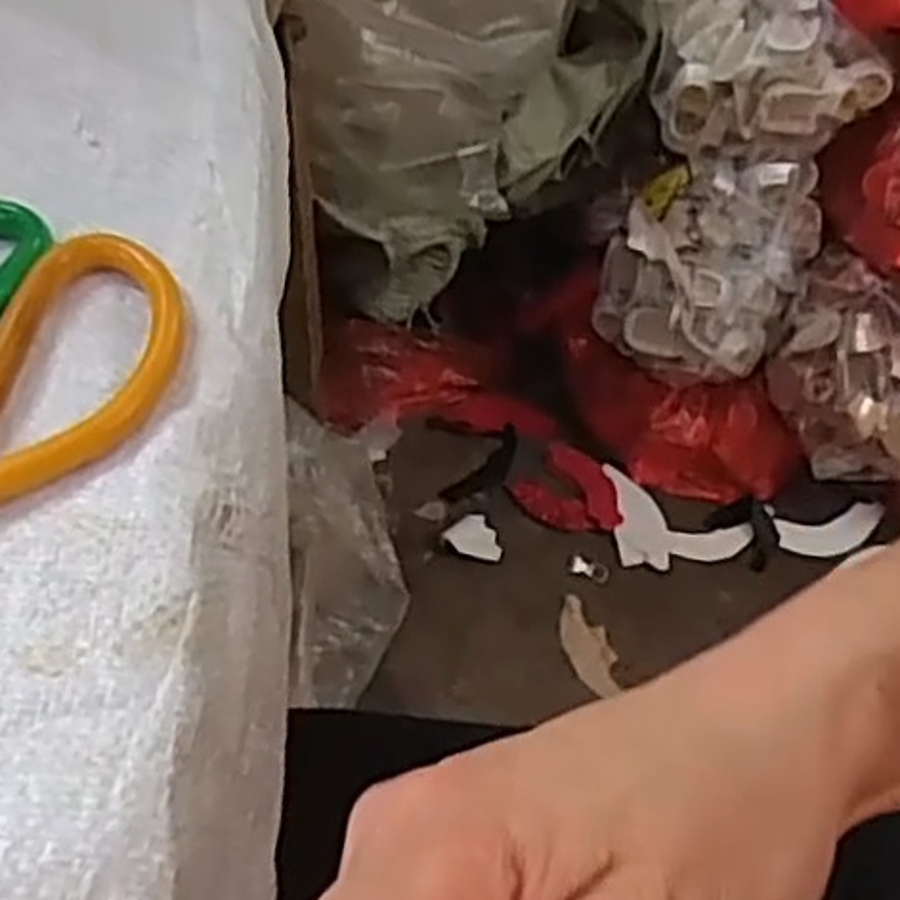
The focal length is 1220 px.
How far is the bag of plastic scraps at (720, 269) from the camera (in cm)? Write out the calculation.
Edge pixels: (604, 251), (818, 251)
Physical size ≈ 19.4 cm
Size in the image = 818 − 604 = 214 px
Distance from the camera = focal length × physical size ÷ size in the image = 1220 × 19.4 ÷ 214 = 110.6 cm
